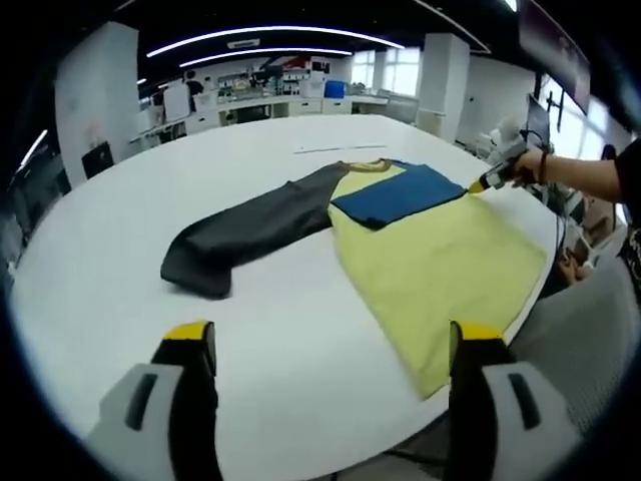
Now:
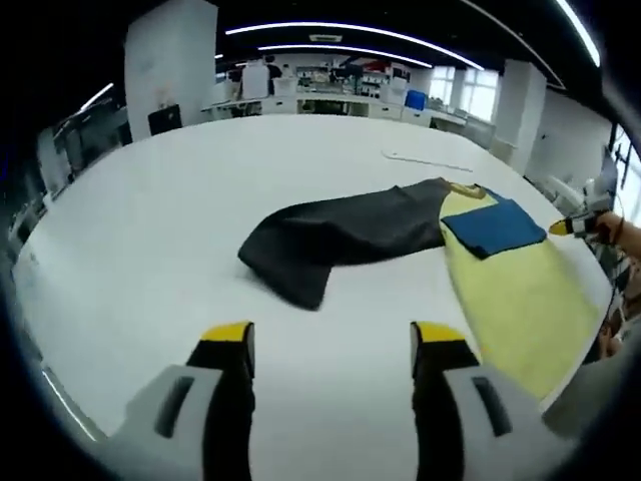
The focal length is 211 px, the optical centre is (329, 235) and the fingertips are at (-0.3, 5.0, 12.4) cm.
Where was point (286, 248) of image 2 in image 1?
[196, 259]
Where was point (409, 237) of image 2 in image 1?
[293, 227]
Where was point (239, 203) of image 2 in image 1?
[163, 228]
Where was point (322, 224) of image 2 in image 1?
[214, 234]
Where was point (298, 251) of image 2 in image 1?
[203, 261]
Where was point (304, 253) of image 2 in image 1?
[207, 262]
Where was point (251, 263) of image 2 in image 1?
[171, 277]
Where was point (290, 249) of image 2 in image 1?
[197, 260]
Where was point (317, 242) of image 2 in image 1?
[213, 250]
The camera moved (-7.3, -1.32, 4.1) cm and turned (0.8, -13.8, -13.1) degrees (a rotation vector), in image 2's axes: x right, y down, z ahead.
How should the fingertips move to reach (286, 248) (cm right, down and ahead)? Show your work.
Match in image 1: (196, 259)
Lens distortion: too large to triangulate
Depth by eye ≈ 21.6 cm
Right of the camera = (x − centre x) × depth ÷ focal length = (286 − 329) × 21.6 ÷ 211 = -4.4 cm
Down from the camera = (y − centre y) × depth ÷ focal length = (248 − 235) × 21.6 ÷ 211 = 1.3 cm
From the fingertips = (right, down, depth) − fingertips = (-4.4, 1.3, 21.6) − (-0.3, 5.0, 12.4) = (-4.1, -3.7, 9.2) cm
Between the fingers? no
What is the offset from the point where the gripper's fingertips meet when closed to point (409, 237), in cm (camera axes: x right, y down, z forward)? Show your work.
Match in image 1: (293, 227)
Lens distortion: small
With the camera's turn undone = (293, 227) rotated by (-0.8, 13.8, 13.1) degrees = (346, 228)
Parallax in x = 346 − 409 = -63 px
Pixels from centre = 346 − 329 = 17 px
Depth = (focal length × move right − pixels from centre × move ahead) ÷ parallax = (211 × (-7.3) − 17 × 4.1) ÷ (-63) = (-1540.3 − 69.7) ÷ (-63) = -1610 ÷ (-63) = 25.6 cm
Right of the camera ≈ 10.1 cm
Down from the camera ≈ 0.3 cm
From the fingertips = (right, down, depth) − fingertips = (10.1, 0.3, 25.6) − (-0.3, 5.0, 12.4) = (10.4, -4.7, 13.2) cm
Between the fingers? no
